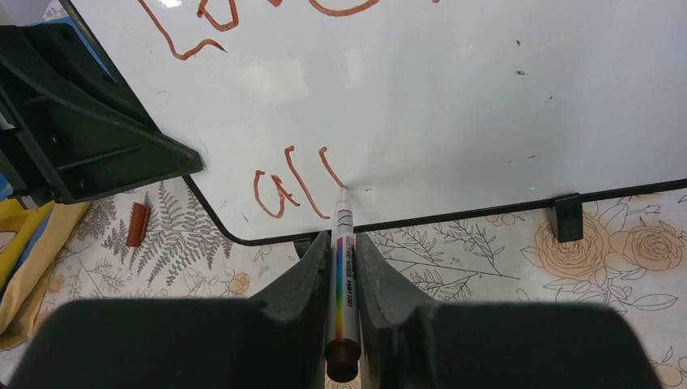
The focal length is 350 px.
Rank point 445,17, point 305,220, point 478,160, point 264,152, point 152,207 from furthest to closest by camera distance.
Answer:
point 152,207 > point 305,220 > point 264,152 > point 478,160 > point 445,17

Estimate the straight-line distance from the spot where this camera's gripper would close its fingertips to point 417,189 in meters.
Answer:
0.076

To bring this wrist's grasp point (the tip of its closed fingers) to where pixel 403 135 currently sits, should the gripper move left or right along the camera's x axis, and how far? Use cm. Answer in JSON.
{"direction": "right", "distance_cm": 3.1}

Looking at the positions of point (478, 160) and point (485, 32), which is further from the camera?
point (478, 160)

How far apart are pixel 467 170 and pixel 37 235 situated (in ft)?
1.349

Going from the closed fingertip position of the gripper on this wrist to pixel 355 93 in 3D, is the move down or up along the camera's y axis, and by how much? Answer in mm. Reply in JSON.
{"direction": "up", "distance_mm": 72}

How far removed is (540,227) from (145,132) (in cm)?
25.0

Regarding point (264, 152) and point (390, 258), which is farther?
point (390, 258)

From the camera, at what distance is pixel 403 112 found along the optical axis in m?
0.180

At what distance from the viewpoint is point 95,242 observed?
13.82 inches

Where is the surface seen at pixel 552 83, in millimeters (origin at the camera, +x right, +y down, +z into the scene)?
(94, -53, 159)

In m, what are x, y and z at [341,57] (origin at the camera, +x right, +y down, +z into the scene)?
(-0.003, -0.068, 0.168)

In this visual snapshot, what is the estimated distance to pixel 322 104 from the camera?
0.608 ft

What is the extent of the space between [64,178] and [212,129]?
0.097 m

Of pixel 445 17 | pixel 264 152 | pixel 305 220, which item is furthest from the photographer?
pixel 305 220

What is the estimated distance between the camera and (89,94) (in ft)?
0.703

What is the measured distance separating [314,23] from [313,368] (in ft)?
0.483

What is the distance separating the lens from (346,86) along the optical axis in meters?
0.177

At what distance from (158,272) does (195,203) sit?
0.069 m

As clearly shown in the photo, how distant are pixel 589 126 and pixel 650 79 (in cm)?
2.8

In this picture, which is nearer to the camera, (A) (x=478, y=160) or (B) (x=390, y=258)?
(A) (x=478, y=160)

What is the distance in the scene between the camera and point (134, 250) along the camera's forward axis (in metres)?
0.330

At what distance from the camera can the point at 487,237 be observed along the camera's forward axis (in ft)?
0.754

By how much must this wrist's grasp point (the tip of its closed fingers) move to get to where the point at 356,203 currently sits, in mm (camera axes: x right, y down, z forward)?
(7, -15, 74)

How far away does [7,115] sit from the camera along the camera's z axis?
0.189m

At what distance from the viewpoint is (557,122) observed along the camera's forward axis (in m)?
0.169

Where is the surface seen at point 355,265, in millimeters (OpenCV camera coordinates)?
(3, 24, 127)
